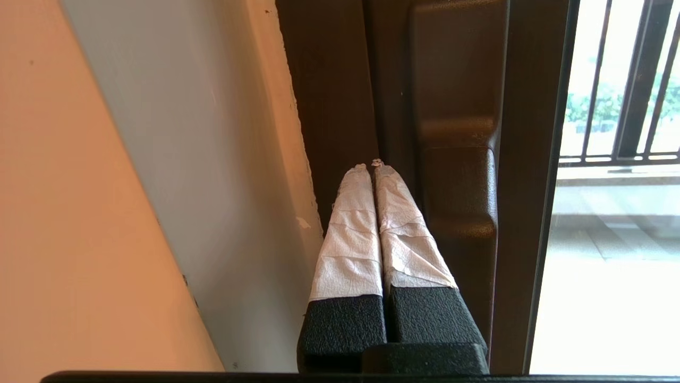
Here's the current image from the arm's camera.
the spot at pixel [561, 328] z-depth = 50.9 inches
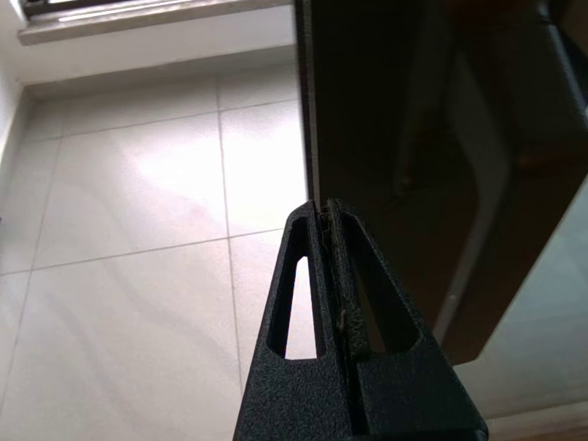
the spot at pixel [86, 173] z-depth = 64.2 inches
